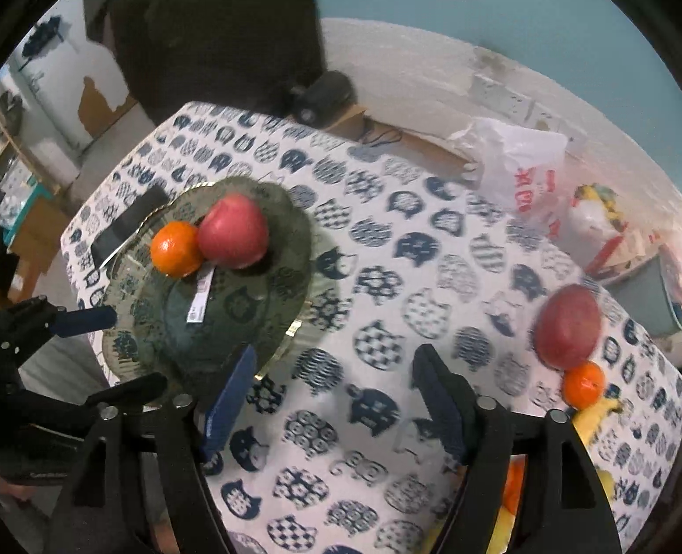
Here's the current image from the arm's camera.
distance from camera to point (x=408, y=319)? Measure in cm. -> 21.1 centimetres
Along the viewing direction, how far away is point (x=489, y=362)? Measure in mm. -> 203 millimetres
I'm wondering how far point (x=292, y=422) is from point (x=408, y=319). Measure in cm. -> 12.2 centimetres
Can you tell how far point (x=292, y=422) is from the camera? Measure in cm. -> 18.5 centimetres
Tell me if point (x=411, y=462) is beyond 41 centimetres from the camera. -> no
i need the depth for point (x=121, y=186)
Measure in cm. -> 35.4 centimetres
